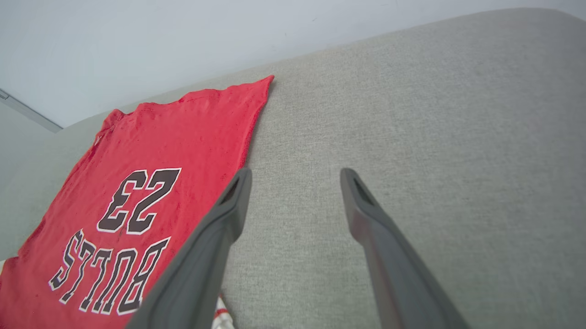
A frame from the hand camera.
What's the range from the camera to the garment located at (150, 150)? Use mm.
Approximately 316 mm
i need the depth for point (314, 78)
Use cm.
Approximately 30.2 cm
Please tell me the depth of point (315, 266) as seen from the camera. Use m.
Approximately 0.168 m
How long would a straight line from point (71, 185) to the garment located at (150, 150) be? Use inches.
Approximately 6.1 in
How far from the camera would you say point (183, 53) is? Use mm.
Approximately 551 mm
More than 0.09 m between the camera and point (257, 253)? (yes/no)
Yes
